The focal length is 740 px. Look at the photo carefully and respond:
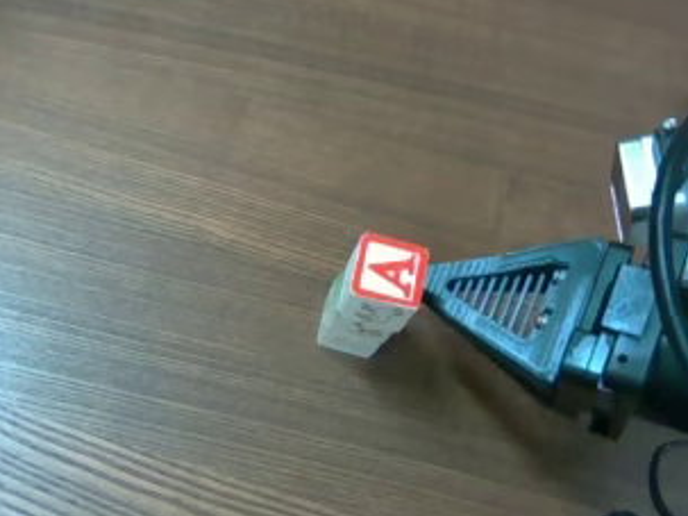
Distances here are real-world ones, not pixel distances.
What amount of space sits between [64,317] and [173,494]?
109 millimetres

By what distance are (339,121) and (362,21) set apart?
0.263 feet

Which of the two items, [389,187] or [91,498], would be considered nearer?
[91,498]

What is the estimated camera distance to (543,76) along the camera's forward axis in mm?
497

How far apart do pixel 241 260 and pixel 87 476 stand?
0.459ft

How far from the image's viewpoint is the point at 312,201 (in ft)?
1.41

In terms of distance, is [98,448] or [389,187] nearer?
[98,448]

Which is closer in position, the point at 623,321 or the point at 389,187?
the point at 623,321

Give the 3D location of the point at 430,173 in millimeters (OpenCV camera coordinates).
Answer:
(49, -49, 451)

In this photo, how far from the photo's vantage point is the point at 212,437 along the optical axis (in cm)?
36.1

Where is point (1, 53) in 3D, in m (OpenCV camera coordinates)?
(-0.210, -0.126, 0.431)

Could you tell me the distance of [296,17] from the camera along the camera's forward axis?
1.585ft

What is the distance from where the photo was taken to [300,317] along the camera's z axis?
398mm

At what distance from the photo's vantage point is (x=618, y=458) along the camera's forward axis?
39.8 cm

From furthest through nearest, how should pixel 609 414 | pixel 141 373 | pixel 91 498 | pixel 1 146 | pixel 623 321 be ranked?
pixel 1 146
pixel 141 373
pixel 91 498
pixel 609 414
pixel 623 321

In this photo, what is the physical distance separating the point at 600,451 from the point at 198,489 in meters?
0.21

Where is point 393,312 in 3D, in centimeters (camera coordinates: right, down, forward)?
(2.0, 2.3, 32.0)

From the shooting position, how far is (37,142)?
0.41 meters

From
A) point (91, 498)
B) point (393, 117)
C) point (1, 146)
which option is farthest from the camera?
point (393, 117)

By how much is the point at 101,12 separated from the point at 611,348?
35.9 cm

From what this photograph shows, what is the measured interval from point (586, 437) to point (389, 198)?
16.6 cm

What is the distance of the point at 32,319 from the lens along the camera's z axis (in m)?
0.37

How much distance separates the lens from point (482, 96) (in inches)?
19.00
